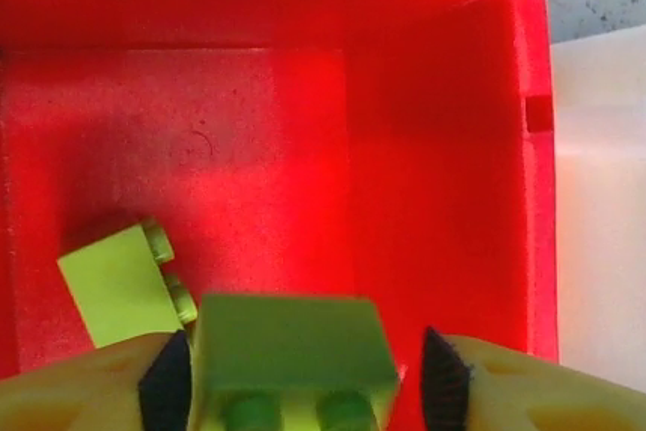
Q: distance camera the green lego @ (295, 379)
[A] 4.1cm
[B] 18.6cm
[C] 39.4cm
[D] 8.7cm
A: [D]
